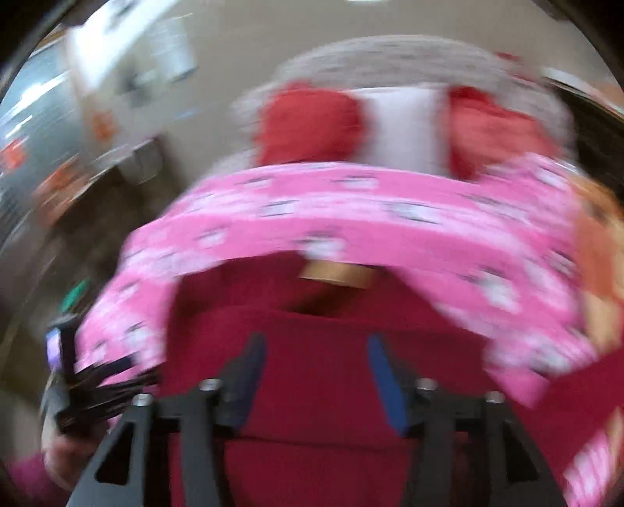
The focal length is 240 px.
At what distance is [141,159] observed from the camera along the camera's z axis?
3.986 feet

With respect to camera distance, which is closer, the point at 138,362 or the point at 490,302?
the point at 490,302

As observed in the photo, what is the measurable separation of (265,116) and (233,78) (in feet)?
1.929

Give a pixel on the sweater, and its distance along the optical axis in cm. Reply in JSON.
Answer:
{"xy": [320, 390], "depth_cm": 17.8}

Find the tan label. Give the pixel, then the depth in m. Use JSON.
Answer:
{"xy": [337, 273], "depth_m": 0.203}

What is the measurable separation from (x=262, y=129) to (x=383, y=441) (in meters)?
0.890

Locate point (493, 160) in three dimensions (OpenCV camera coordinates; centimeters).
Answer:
(48.0, -31.2, 45.1)

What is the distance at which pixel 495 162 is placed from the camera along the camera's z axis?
0.451 meters

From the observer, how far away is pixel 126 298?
0.362 m

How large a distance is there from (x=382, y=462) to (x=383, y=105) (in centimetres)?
75.7

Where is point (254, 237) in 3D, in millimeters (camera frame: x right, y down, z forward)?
(-78, -53, 312)

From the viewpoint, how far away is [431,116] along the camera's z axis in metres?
0.521

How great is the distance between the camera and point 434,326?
0.181 metres

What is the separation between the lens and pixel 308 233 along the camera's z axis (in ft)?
0.917

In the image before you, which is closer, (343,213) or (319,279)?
(319,279)

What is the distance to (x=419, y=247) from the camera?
0.744 ft

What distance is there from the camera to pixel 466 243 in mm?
209

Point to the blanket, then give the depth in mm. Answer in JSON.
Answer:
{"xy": [351, 218], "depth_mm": 270}

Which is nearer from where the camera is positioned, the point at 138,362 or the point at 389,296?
the point at 389,296

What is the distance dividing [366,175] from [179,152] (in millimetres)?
1687
